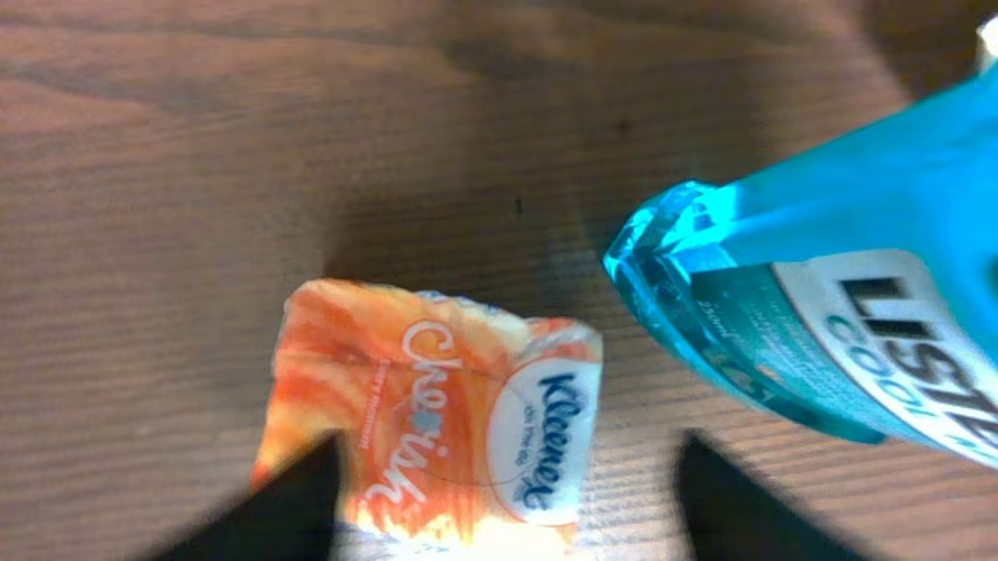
Prompt: Determine the lateral and vertical displacement of the end effector required to align it with the packet at (456, 384) in the gripper's frame. Reply in plain English.
Response: Go 9 millimeters left and 6 millimeters up.

Prompt: The blue translucent bottle at (853, 273) is on the left or the right of the end effector? Reply in plain English.
Response: For the blue translucent bottle at (853, 273), it's right.

Prompt: How far does the hand have to reach forward to get level with the packet at (456, 384)? Reply in plain English.
Response: The packet at (456, 384) is 16 millimeters ahead.

